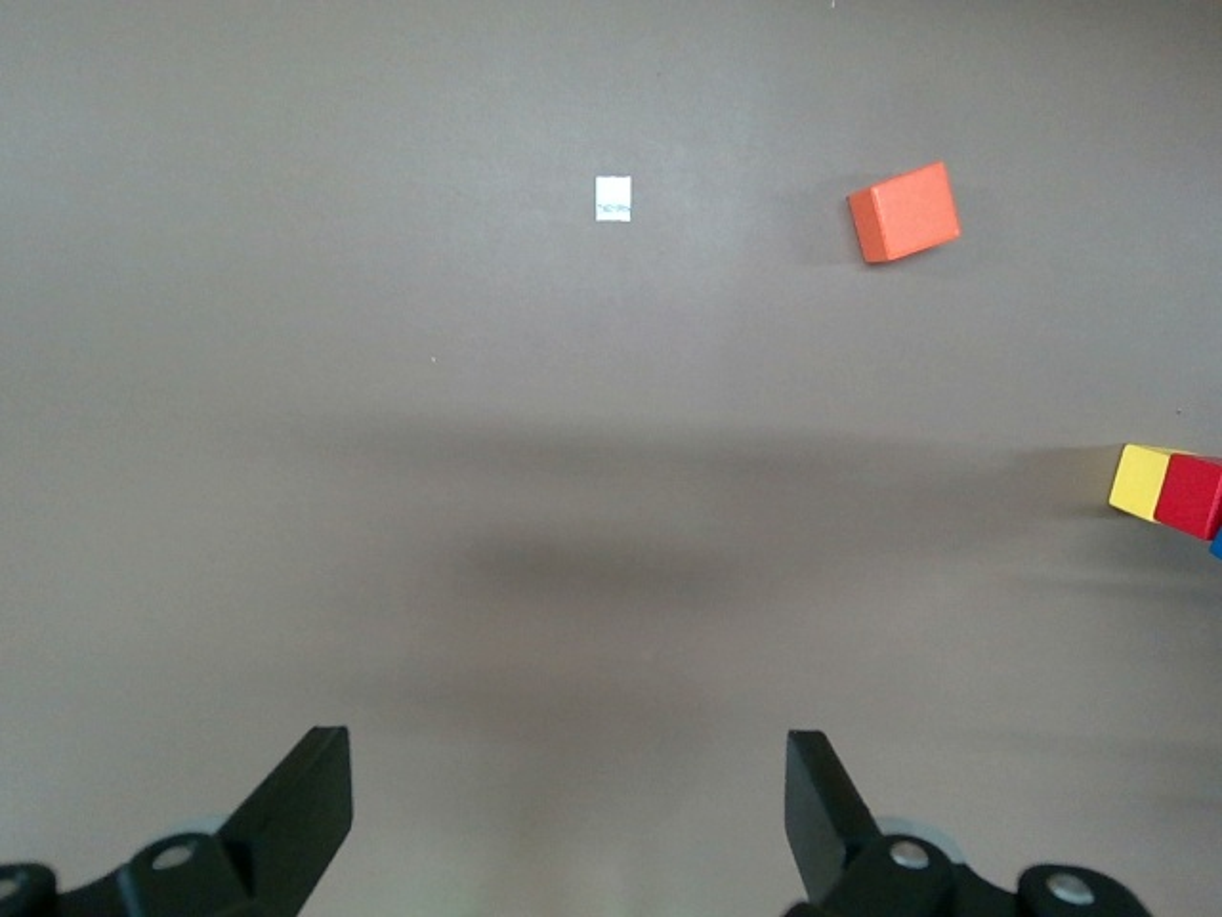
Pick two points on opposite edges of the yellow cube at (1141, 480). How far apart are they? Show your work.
Real size ≈ 5.2 cm
Opposite edges: (1129, 513), (1155, 447)
Size in the image = √((1155 - 1129)² + (513 - 447)²) = 71 px
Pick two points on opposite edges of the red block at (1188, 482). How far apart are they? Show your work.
Real size ≈ 5.2 cm
Opposite edges: (1188, 455), (1188, 532)
Size in the image = 532 - 455 = 77 px
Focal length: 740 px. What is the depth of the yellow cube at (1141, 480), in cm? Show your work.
Depth = focal length × real size / size in the image = 740 × 5.2 / 71 = 54.2 cm
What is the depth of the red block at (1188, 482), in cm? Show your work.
Depth = focal length × real size / size in the image = 740 × 5.2 / 77 = 50.0 cm
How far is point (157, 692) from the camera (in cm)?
58.7
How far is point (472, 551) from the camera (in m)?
0.564
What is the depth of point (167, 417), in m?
0.539
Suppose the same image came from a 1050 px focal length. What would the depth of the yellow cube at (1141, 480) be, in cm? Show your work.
Depth = focal length × real size / size in the image = 1050 × 5.2 / 71 = 76.9 cm
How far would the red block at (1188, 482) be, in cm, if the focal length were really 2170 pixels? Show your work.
Depth = focal length × real size / size in the image = 2170 × 5.2 / 77 = 146.5 cm
